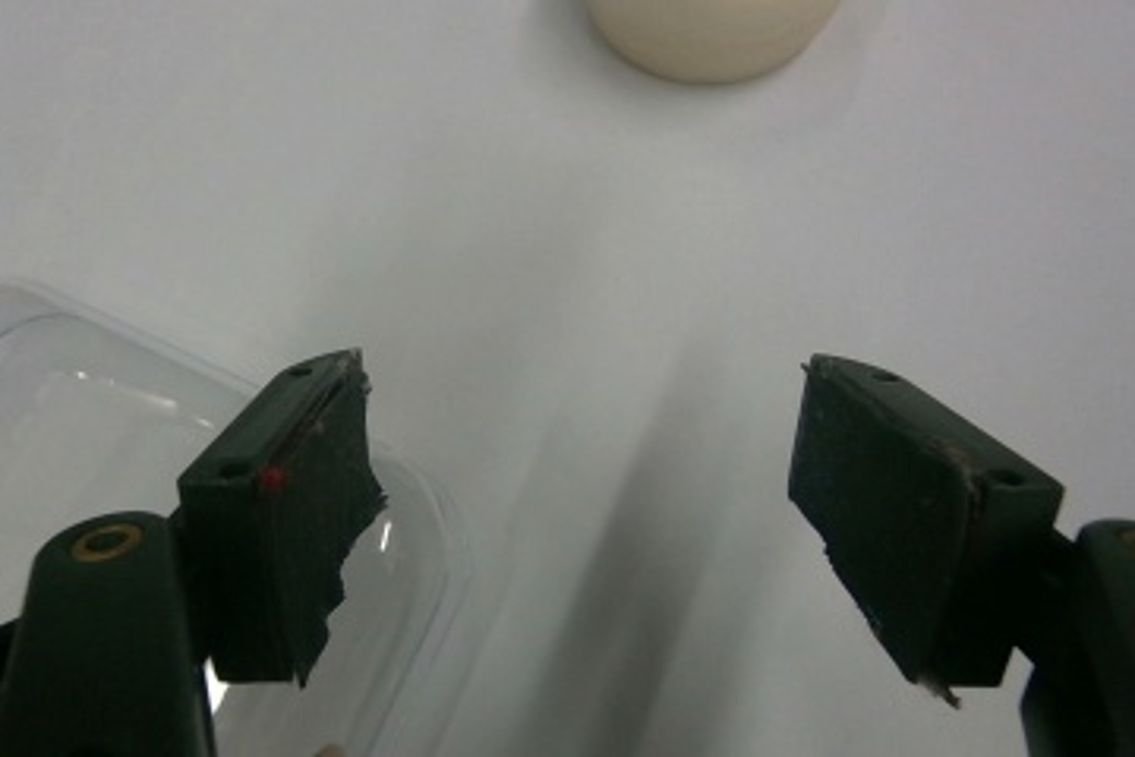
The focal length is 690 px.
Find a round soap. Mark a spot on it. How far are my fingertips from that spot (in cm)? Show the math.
Where the fingertips would meet: pixel (578, 424), depth ≈ 11.4 cm
Round soap: pixel (698, 39), depth ≈ 15.5 cm
Ahead = object depth - fingertip depth = 15.5 - 11.4 = 4.1 cm
Right of the fingertips ≈ 3.1 cm
Down from the fingertips ≈ -8.5 cm
Total distance = √(ahead² + right² + down²) = √(4.1² + 3.1² + (-8.5)²) = 9.9 cm
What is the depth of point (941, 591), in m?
0.07
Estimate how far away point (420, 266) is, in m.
0.17
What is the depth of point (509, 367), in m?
0.15
